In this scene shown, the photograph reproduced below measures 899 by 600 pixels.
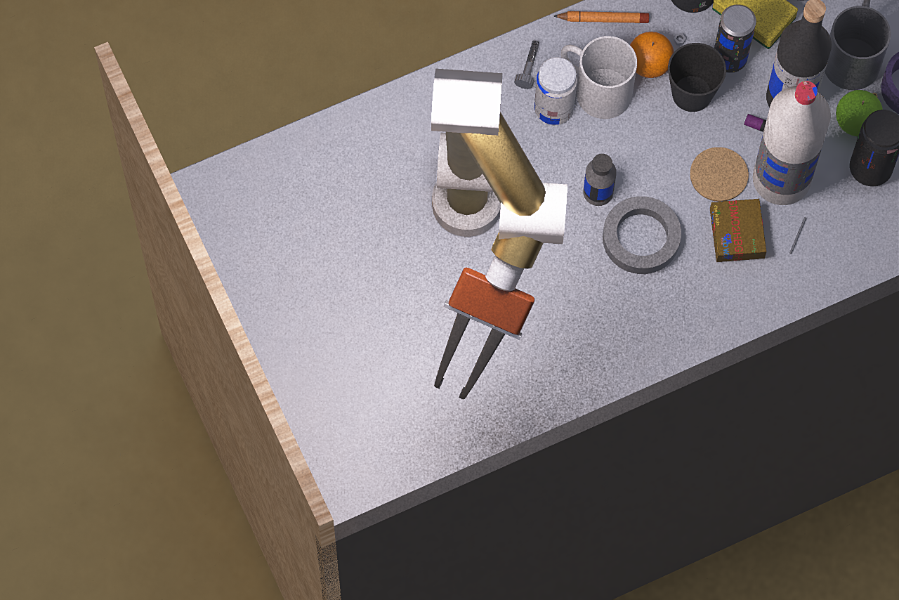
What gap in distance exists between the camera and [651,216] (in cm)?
447.0

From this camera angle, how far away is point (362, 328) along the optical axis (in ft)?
14.45

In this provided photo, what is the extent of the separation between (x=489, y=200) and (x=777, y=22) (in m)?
0.53

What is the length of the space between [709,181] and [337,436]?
0.68m

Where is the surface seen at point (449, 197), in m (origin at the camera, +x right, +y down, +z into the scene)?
(-0.001, -0.152, 4.412)

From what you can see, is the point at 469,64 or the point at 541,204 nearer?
the point at 541,204

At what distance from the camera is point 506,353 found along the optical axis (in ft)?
14.41

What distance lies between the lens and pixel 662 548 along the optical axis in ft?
15.59

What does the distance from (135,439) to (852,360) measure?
4.415 ft

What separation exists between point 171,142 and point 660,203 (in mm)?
1105

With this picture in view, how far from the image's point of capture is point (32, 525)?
4.96 meters

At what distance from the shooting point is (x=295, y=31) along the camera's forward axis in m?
5.28

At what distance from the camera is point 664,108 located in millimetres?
4534

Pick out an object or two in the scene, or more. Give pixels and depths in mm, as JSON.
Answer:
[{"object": "bottle", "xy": [791, 144], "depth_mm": 4274}]

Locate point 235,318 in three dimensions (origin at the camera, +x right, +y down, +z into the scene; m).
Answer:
(-0.279, 0.024, 3.904)

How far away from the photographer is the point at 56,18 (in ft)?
17.35

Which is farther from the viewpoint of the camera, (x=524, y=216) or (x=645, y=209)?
(x=645, y=209)
